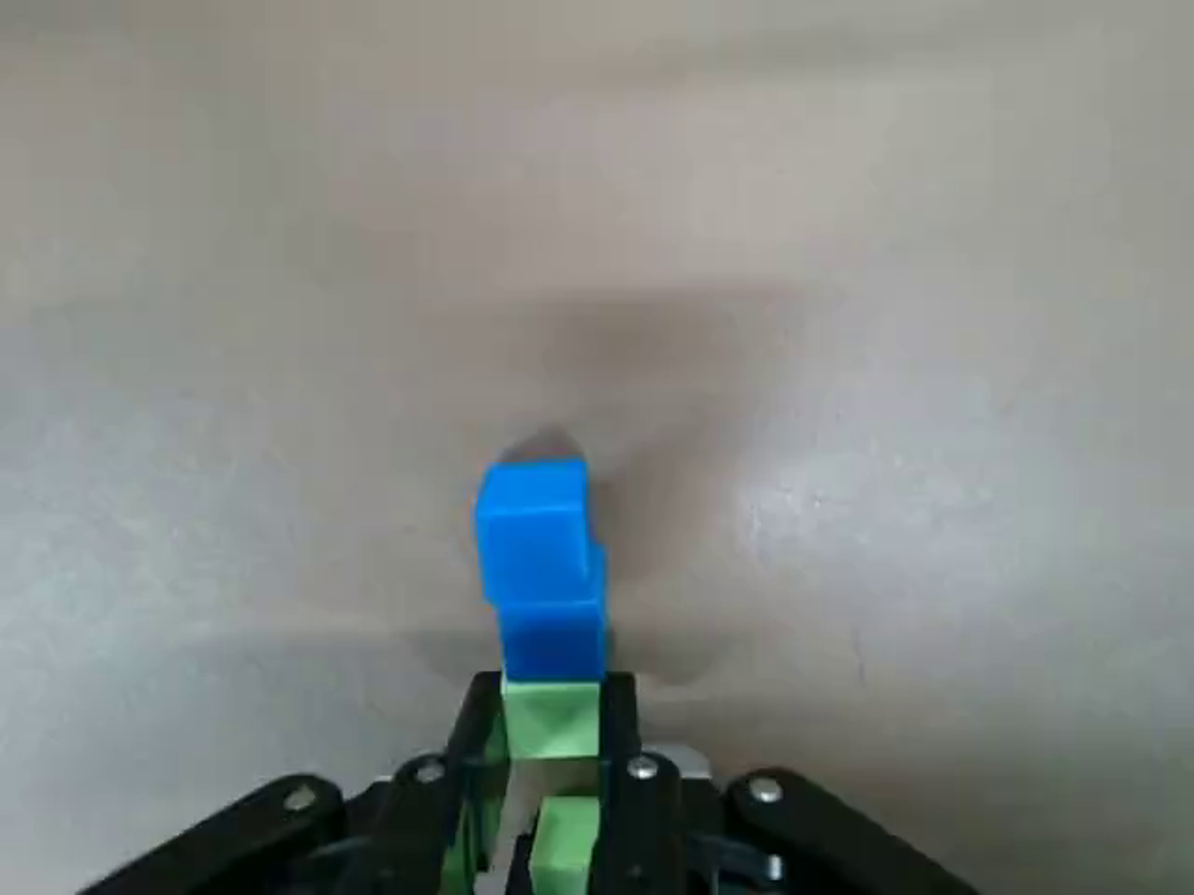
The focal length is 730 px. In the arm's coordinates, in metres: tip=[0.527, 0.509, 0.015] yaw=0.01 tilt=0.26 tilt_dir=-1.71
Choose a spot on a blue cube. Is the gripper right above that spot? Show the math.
Blue cube: at (541, 556)
Going straight down, the gripper lands at: (559, 703)
Error right in the image ~ 0.000 m
Error up in the image ~ 0.049 m
Image right, in the arm's axes = (cos(yaw), sin(yaw)) = (cos(0.01), sin(0.01)) = (1.000, 0.010)
Image up, in the arm's axes = (-sin(yaw), cos(yaw)) = (-0.010, 1.000)
Move = error right * image right + error up * image up = 0.000 * (1.000, 0.010) + 0.049 * (-0.010, 1.000) = (0.000, 0.049) m
Goal = tip + move = (0.527, 0.509) + (0.000, 0.049) = (0.527, 0.558) m
Distance to move = sqrt(0.000**2 + 0.049**2) = 0.049 m
Lined up (within 0.02 m)? 0.049 >= 0.02, so no
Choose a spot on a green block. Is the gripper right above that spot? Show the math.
Green block: at (551, 720)
Going straight down, the gripper lands at: (559, 703)
Error right in the image ~ 0.000 m
Error up in the image ~ 0.011 m (measured in the arm's xy plane; from this camera angle, the point appears below the landing spot)
Image right, in the arm's axes = (cos(yaw), sin(yaw)) = (cos(0.01), sin(0.01)) = (1.000, 0.010)
Image up, in the arm's axes = (-sin(yaw), cos(yaw)) = (-0.010, 1.000)
Move = error right * image right + error up * image up = 0.000 * (1.000, 0.010) + 0.011 * (-0.010, 1.000) = (0.000, 0.011) m
Goal = tip + move = (0.527, 0.509) + (0.000, 0.011) = (0.527, 0.520) m
Distance to move = sqrt(0.000**2 + 0.011**2) = 0.011 m
Lined up (within 0.02 m)? 0.011 < 0.02, so yes
